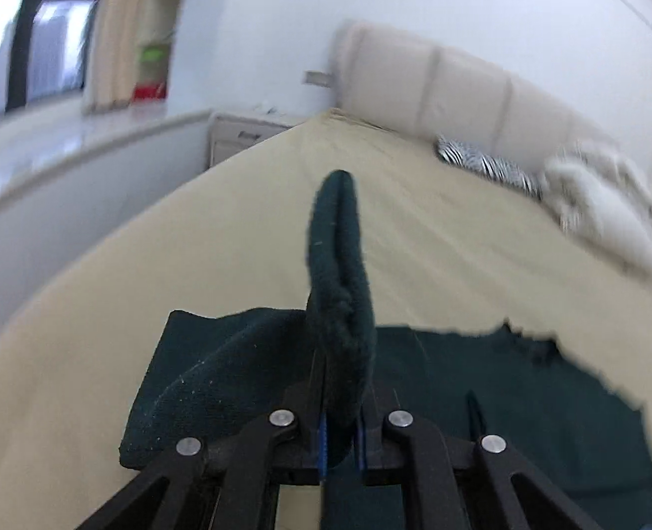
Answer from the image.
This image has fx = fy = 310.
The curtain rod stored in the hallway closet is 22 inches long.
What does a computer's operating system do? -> It manages the computer's hardware and lets other programs run on it.
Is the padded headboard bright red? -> No, it's a pale off-white.
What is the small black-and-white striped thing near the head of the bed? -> It looks like a pillow or cushion.
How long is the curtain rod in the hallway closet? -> 22 inches.
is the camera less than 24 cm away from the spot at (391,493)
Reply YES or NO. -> YES.
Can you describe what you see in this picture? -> My gripper is pinching a dark green garment that lies on a large bed with a beige cover, with a headboard, pillows and a window ledge in the background.
